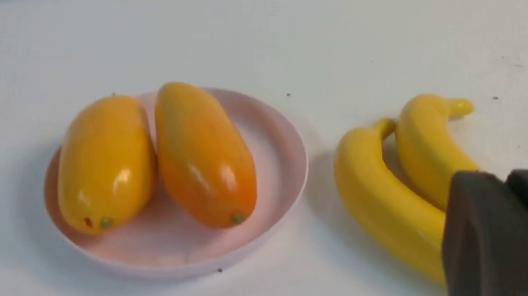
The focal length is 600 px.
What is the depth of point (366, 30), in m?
0.603
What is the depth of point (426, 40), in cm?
58.3
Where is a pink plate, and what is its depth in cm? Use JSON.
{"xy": [163, 245], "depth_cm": 39.1}
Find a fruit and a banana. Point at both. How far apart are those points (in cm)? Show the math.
Fruit: at (107, 171), depth ≈ 37.3 cm
Banana: at (386, 208), depth ≈ 37.1 cm
Gap across the image ≈ 17.3 cm
Depth gap = 37.3 − 37.1 = 0.2 cm
Straight-line distance = √(gap across the image² + depth gap²) = √(17.3² + 0.2²) = 17.3 cm
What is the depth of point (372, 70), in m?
0.547
